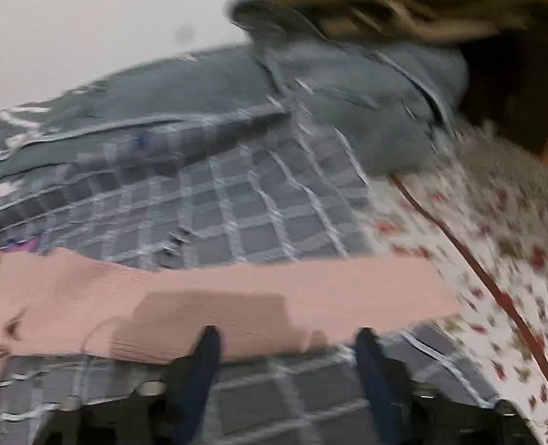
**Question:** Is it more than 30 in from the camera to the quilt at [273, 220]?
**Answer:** nope

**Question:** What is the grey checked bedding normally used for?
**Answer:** Keeping warm in bed

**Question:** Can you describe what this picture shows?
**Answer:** A length of peach-pink cloth lies across rumpled grey checked bedding, with a floral sheet to the right and dark gripper fingers at the bottom edge.

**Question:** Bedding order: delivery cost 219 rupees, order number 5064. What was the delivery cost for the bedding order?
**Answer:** The delivery cost was 219 rupees.

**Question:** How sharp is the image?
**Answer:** Rather soft and slightly blurry

